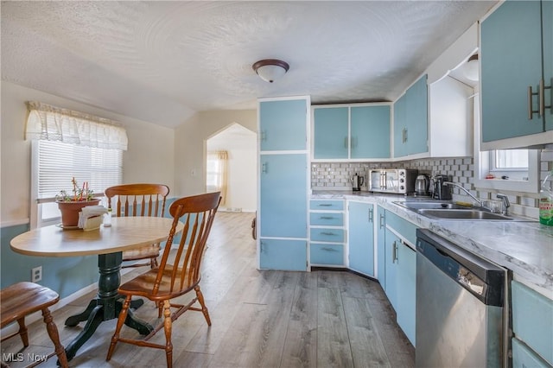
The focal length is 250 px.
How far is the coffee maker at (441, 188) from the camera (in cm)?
224.0
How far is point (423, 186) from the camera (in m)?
2.605
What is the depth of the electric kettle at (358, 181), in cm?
333.6
